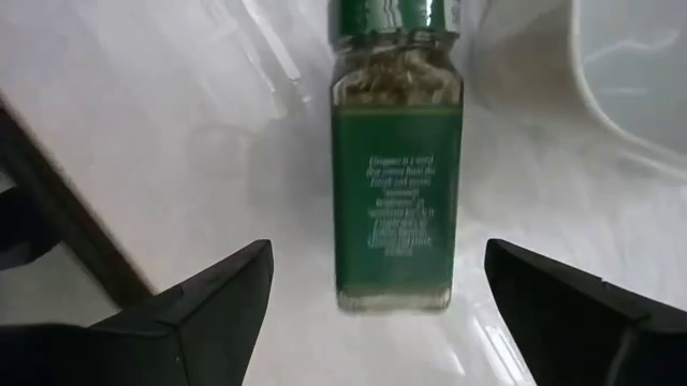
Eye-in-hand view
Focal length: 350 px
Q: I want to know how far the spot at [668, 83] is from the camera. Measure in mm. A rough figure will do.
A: 147 mm
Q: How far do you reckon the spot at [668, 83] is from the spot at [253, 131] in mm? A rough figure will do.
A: 179 mm
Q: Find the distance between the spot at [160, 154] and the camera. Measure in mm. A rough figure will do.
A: 157 mm
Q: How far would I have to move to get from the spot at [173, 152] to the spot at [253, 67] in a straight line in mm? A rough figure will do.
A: 53 mm
